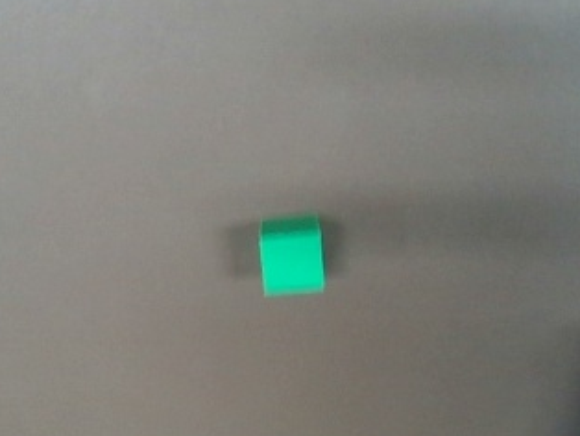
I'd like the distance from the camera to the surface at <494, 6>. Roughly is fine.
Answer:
Close to 0.41 m.
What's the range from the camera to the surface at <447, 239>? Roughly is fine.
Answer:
The depth is 0.45 m.
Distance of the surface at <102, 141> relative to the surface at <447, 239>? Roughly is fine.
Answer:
0.22 m or so.
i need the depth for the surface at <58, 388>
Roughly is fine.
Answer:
Looks like 0.47 m.
